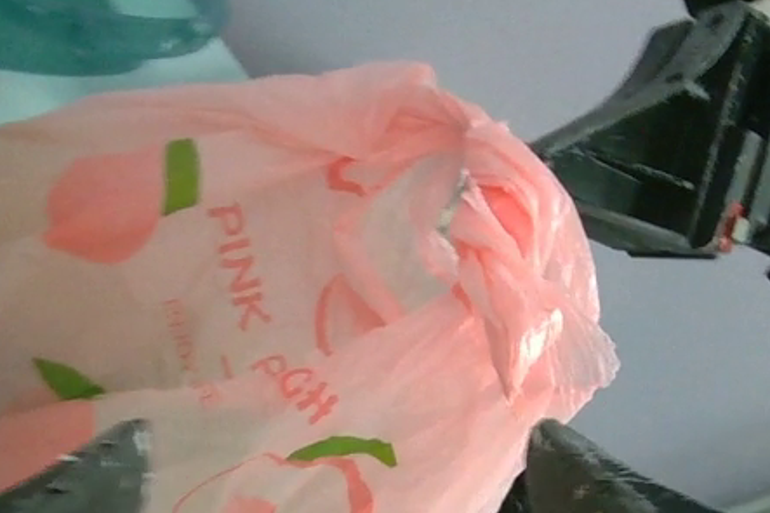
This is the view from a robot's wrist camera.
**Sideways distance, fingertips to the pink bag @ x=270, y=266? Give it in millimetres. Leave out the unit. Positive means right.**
-30

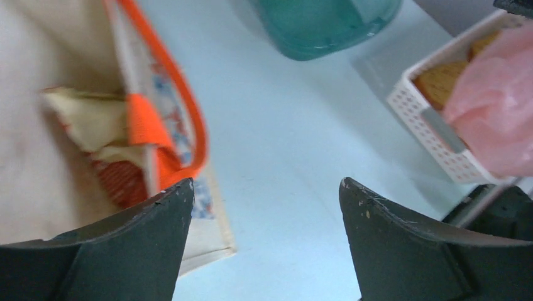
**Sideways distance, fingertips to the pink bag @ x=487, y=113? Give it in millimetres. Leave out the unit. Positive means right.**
+289

